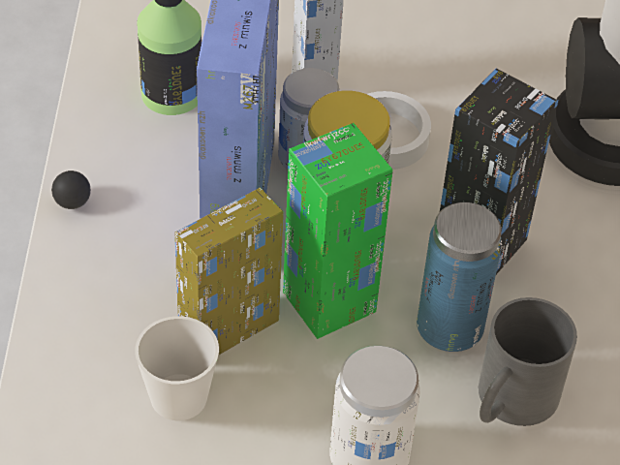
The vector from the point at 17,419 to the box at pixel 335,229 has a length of 0.34 metres.
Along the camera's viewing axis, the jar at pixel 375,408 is 1.33 metres out.
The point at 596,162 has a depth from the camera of 1.66 metres.
